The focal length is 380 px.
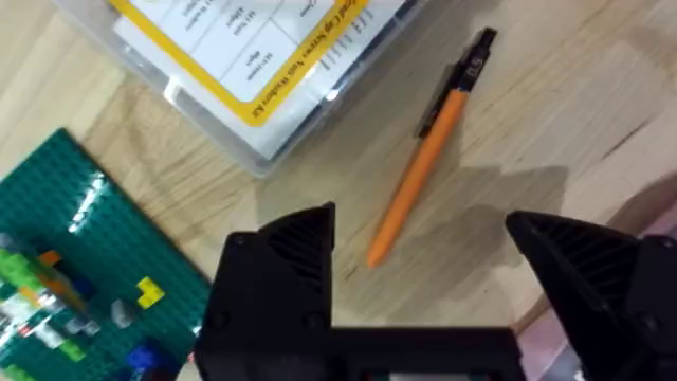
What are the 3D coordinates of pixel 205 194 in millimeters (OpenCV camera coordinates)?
(-78, 0, 233)

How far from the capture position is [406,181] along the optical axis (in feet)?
0.726

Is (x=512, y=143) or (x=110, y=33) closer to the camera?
(x=110, y=33)

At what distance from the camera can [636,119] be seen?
0.215 m

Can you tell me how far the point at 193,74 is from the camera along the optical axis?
0.583 feet

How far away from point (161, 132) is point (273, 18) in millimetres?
100

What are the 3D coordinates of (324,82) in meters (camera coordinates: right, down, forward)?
(-0.005, -0.052, 0.178)

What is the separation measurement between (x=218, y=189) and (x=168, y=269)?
2.42 inches

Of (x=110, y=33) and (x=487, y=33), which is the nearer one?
(x=110, y=33)

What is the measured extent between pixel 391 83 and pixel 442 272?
4.75 inches

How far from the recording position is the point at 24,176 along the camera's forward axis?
9.01 inches

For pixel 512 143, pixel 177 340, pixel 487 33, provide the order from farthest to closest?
pixel 177 340
pixel 512 143
pixel 487 33

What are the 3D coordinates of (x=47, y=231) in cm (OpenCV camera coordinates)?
(-17.7, 2.2, 23.7)

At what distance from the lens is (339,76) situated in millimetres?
177

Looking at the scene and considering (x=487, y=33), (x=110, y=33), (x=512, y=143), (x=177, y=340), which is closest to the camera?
(x=110, y=33)

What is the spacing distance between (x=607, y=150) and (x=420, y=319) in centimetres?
15.0

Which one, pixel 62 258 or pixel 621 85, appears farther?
pixel 62 258

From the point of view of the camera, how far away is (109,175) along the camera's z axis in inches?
9.09

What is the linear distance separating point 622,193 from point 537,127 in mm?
67

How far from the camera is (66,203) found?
0.232m

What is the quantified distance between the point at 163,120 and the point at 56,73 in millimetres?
63

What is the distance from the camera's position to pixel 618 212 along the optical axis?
230mm

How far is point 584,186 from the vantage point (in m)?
0.226
